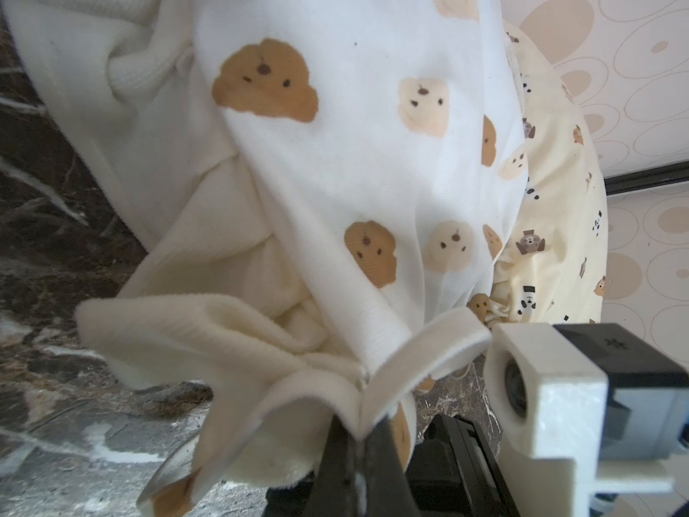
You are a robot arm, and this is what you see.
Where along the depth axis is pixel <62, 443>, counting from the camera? From where the picture was taken, pixel <62, 443> is about 0.149 metres away.
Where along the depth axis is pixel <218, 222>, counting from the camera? From where the picture was taken, pixel <218, 222> is about 0.126 metres away.
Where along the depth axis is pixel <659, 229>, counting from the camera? From where the picture was taken, pixel <659, 229> is about 0.599 metres away.
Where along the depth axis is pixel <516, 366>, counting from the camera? From where the picture was taken, pixel <516, 366> is about 0.091 metres away.
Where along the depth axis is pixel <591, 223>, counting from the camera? From where the picture was taken, pixel <591, 223> is about 0.363 metres away.
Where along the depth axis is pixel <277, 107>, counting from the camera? From where the picture was taken, pixel <277, 107> is about 0.120 metres away.
